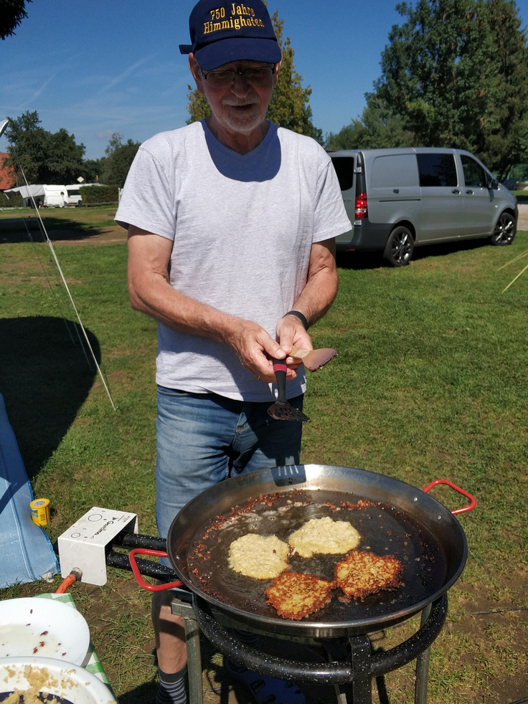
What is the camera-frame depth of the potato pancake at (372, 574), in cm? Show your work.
Edge pixels: (334, 573), (401, 573)
Real size parallel to the image plane ≈ 18.6 cm
Apparent size = 401 - 334 = 67 px
Focal length ≈ 580 px
Depth = focal length × real size / apparent size = 580 × 18.6 / 67 = 161.0 cm
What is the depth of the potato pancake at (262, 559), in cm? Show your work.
Edge pixels: (228, 555), (287, 555)
Real size parallel to the image plane ≈ 17.4 cm
Apparent size = 287 - 228 = 59 px
Depth = focal length × real size / apparent size = 580 × 17.4 / 59 = 171.1 cm
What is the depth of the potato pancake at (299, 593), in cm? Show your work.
Edge pixels: (264, 593), (331, 593)
Real size parallel to the image plane ≈ 17.9 cm
Apparent size = 331 - 264 = 67 px
Depth = focal length × real size / apparent size = 580 × 17.9 / 67 = 155.0 cm
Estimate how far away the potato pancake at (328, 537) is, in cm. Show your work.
Edge pixels: (288, 543), (359, 534)
Real size parallel to the image plane ≈ 21.9 cm
Apparent size = √((359 - 288)² + (543 - 534)²) = 72 px
Depth = focal length × real size / apparent size = 580 × 21.9 / 72 = 176.4 cm
